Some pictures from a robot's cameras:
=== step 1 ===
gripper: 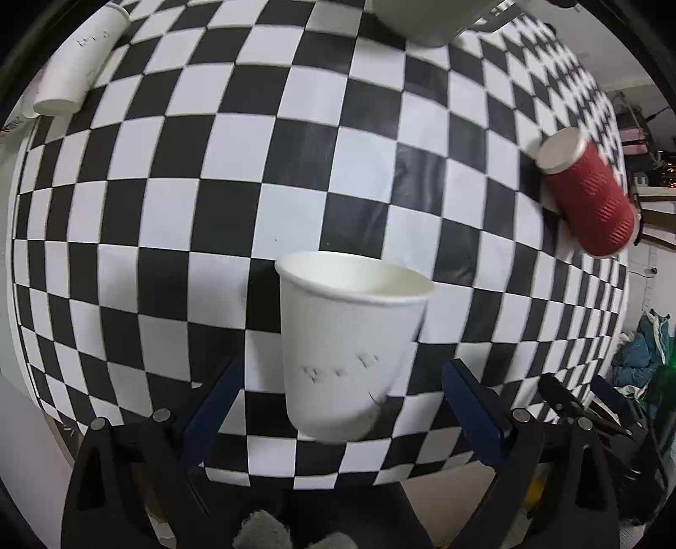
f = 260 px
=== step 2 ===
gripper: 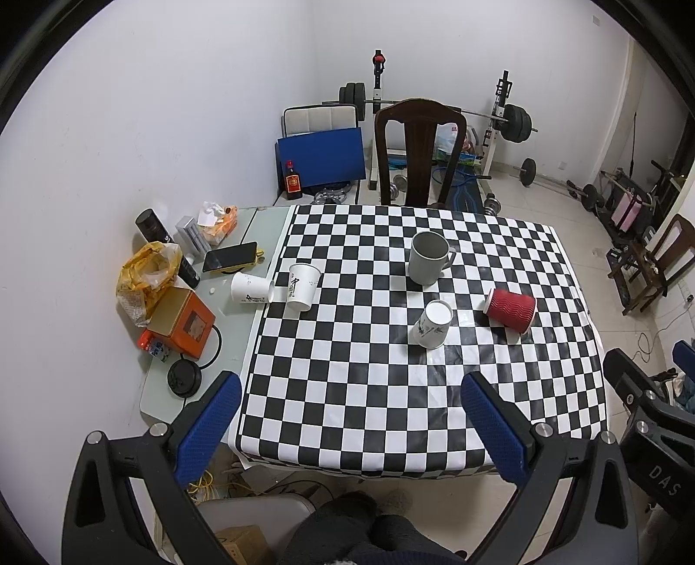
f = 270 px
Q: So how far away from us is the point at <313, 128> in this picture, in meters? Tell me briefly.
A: It's roughly 1.112 m from the lens.
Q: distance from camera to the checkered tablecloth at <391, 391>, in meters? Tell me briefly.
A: Close to 0.430 m.
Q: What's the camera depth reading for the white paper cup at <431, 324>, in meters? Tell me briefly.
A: Maybe 0.417 m.
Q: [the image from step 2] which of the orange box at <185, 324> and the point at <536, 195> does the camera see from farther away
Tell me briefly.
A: The point at <536, 195> is further.
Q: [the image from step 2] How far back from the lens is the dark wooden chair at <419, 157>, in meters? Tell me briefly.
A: Somewhere near 0.968 m.
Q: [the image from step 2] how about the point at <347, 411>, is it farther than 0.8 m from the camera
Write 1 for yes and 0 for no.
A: 0
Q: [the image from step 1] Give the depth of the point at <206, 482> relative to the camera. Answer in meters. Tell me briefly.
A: Estimated at 0.142 m.
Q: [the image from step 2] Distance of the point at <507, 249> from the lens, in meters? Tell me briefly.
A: Somewhere near 0.596 m.
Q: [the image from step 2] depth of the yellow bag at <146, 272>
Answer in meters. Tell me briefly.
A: Estimated at 0.396 m.
